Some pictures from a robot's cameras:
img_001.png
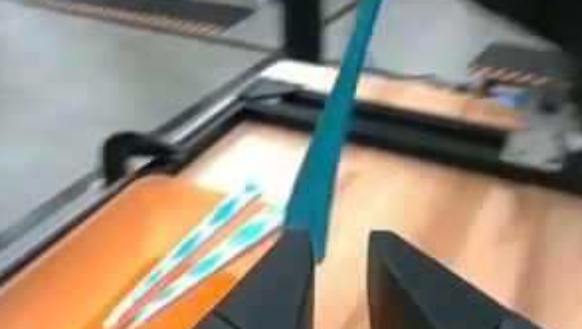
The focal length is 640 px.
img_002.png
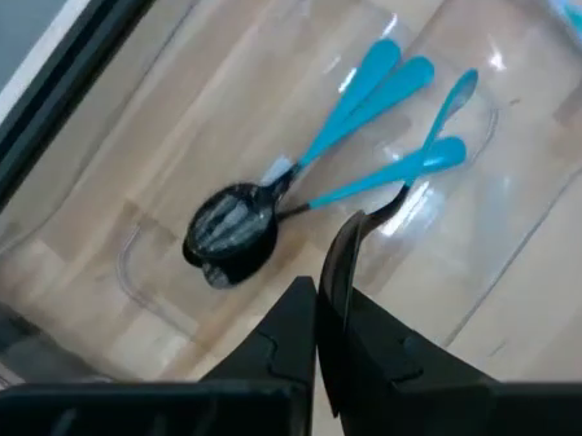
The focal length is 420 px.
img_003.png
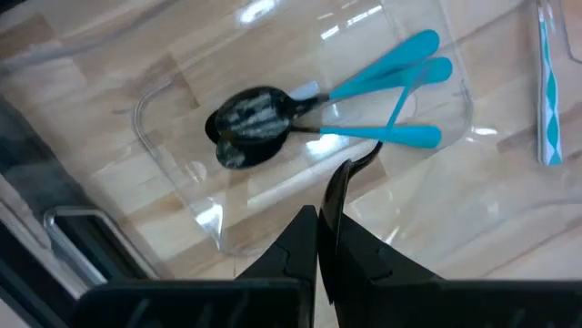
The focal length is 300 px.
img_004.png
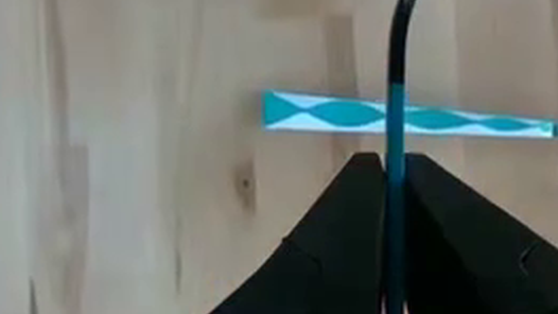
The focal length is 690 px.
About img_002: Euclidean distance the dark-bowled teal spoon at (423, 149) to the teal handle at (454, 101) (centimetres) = 3
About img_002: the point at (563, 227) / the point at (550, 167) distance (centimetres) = 4
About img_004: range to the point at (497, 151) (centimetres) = 29
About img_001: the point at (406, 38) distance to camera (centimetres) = 331
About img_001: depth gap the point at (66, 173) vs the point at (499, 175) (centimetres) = 166
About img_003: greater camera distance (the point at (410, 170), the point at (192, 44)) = point at (410, 170)
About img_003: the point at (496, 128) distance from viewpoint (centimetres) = 24
